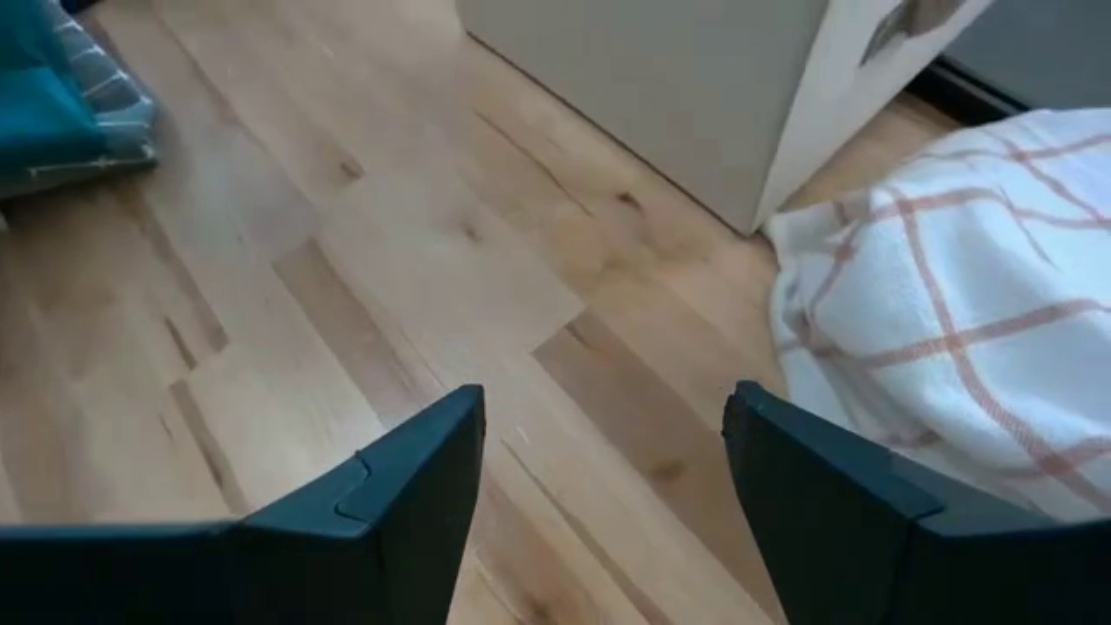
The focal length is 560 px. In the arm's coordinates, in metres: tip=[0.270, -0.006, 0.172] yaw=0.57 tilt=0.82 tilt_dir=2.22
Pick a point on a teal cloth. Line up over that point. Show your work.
Teal cloth: pixel (52, 136)
Where the gripper would land: (613, 518)
Gap right in the image ≈ -0.341 m
Gap up in the image ≈ 0.224 m
Image right, in the arm's axes = (cos(yaw), sin(yaw)) = (cos(0.57), sin(0.57)) = (0.842, 0.540)
Image up, in the arm's axes = (-sin(yaw), cos(yaw)) = (-0.540, 0.842)
Move = gap right × image right + gap up × image up = -0.341 × (0.842, 0.540) + 0.224 × (-0.540, 0.842) = (-0.408, 0.004) m
Target = tip + move = (0.270, -0.006) + (-0.408, 0.004) = (-0.138, -0.002) m
Length of the move = √((-0.408)² + 0.004²) = 0.408 m
Lined up before the move (within 0.02 m)? 0.408 ≥ 0.02, so no
